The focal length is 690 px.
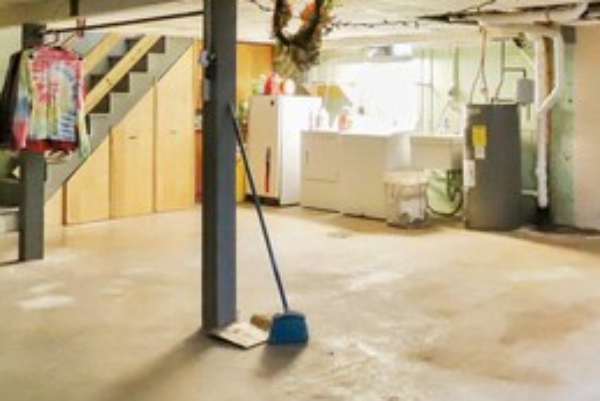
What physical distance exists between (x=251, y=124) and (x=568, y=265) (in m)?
4.76

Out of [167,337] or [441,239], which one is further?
[441,239]

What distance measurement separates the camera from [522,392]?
3248mm

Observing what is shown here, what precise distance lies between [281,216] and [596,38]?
3953 mm

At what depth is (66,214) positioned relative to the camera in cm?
776

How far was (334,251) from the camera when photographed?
622 centimetres

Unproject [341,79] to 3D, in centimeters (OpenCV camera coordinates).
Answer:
(60, -168, 945)

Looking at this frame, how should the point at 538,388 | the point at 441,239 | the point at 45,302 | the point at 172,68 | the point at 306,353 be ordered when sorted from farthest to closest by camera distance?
the point at 172,68 → the point at 441,239 → the point at 45,302 → the point at 306,353 → the point at 538,388

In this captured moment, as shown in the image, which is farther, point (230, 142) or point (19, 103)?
point (19, 103)

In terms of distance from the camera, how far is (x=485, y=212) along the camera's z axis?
22.3ft

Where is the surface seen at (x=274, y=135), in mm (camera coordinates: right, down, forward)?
(-269, -820, 8591)

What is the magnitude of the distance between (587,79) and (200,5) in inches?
151

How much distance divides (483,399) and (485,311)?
1240 millimetres

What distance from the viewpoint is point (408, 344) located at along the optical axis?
396 cm

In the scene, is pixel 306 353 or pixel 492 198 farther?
pixel 492 198

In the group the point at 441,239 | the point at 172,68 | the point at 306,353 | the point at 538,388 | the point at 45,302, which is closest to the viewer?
the point at 538,388

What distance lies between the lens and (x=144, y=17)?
6.43m

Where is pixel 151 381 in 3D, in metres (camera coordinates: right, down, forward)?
(-0.66, 0.83, 3.69)

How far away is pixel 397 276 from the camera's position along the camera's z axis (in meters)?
5.33

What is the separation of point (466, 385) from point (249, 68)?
6778mm

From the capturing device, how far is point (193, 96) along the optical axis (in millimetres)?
8567

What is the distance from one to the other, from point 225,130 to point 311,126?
478 centimetres

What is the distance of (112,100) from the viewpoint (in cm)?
783
